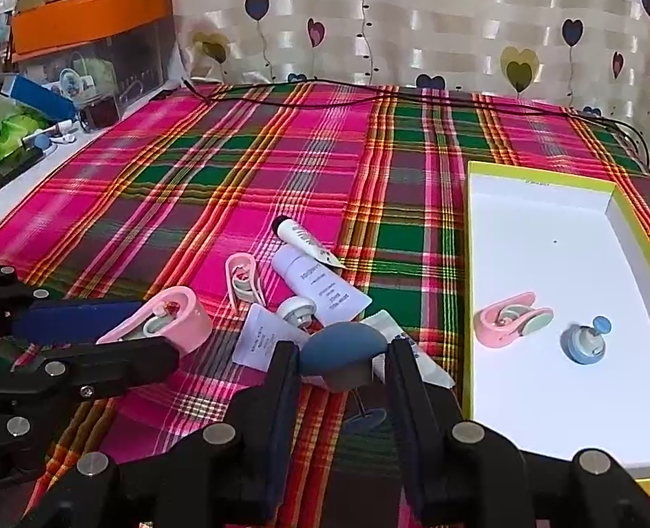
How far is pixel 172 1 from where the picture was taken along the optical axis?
58.1 cm

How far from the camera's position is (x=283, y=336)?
23.7cm

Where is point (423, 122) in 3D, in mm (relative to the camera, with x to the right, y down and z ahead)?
(125, -178, 505)

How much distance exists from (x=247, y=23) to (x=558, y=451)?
2.343 ft

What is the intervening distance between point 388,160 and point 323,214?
0.119 meters

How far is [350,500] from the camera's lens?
183 millimetres

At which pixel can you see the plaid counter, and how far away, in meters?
(182, 197), 0.394 meters

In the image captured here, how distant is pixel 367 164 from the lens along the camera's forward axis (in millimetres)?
425

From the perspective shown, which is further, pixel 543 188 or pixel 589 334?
pixel 543 188

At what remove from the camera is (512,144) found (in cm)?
45.6

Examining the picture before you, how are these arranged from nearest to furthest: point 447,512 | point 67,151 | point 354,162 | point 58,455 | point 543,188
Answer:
1. point 447,512
2. point 58,455
3. point 543,188
4. point 354,162
5. point 67,151

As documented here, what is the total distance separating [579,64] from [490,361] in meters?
0.571

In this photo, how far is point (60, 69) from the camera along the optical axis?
1.914 feet

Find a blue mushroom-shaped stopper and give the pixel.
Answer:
(344, 343)

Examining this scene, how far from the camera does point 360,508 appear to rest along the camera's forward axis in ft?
0.589

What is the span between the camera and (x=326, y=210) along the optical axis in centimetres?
36.5

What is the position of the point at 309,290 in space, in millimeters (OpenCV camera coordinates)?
(-10, 17, 276)

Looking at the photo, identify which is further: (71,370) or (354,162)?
(354,162)

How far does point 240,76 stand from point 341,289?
0.558m

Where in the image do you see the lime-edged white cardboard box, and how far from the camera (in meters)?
(632, 308), 0.252 meters
